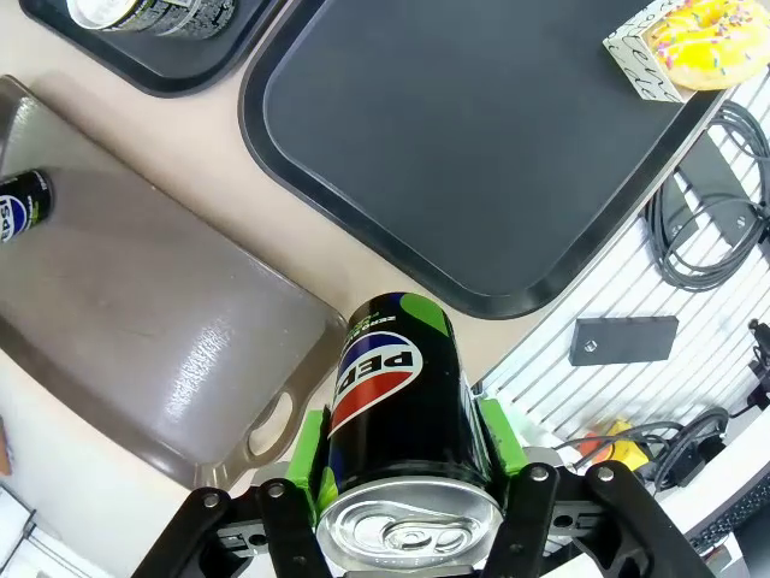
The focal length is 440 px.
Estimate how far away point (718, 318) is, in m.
0.489
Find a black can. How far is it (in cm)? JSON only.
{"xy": [25, 192], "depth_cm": 25.7}
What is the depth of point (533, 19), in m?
0.234
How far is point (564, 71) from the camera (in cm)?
24.8
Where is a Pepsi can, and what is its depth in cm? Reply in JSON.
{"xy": [404, 500], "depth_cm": 9.4}
